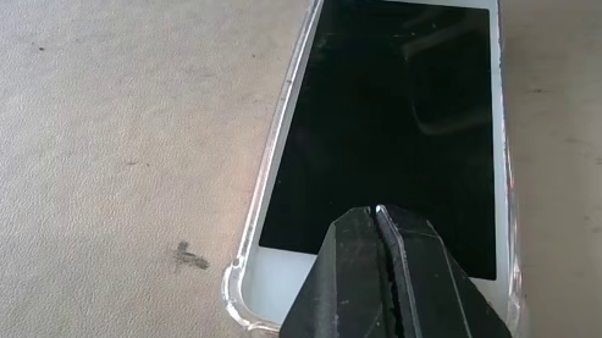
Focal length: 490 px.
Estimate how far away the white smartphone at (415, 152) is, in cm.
12.9
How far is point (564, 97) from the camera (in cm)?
15.1
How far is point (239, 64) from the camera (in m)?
0.14
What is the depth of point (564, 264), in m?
0.12
